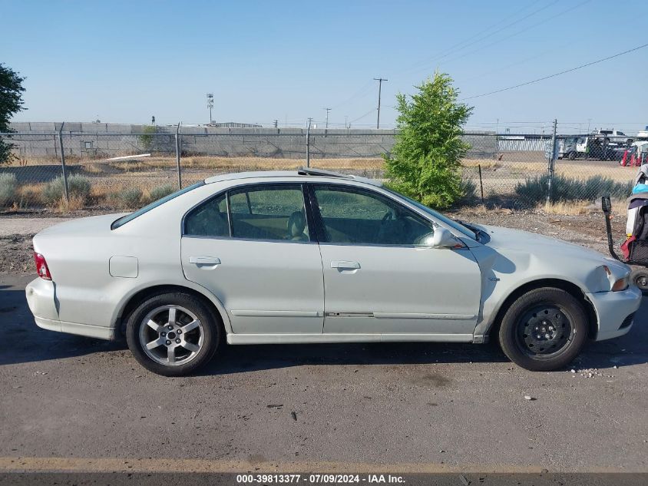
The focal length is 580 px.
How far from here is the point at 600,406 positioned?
4311 millimetres

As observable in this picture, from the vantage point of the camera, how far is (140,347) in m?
4.61

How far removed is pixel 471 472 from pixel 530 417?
0.91m

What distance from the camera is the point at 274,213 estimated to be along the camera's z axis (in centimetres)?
497

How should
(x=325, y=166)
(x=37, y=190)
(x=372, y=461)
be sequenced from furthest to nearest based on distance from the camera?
1. (x=325, y=166)
2. (x=37, y=190)
3. (x=372, y=461)

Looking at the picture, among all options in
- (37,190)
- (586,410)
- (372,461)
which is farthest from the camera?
(37,190)

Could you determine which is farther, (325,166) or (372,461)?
(325,166)

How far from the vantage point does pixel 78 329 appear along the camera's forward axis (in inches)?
184

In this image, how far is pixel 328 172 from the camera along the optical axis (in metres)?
5.21

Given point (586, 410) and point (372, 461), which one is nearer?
point (372, 461)

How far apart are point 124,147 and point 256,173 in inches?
2119

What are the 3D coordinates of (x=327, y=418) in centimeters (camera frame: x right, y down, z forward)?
(2, 123, 408)

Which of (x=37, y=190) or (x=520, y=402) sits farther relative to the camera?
(x=37, y=190)

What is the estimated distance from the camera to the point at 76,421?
3982 mm

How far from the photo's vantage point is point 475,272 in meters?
4.65

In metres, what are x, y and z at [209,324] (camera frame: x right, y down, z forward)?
(-0.90, 0.64, 4.59)

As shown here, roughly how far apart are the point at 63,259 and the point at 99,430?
1430 mm

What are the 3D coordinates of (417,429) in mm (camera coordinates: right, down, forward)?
(633, 1265, 3947)

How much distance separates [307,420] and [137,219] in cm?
210

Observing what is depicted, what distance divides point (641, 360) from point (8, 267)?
800 centimetres

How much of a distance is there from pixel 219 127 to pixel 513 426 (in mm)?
52305

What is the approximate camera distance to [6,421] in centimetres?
395

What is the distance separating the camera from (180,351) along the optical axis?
4669mm
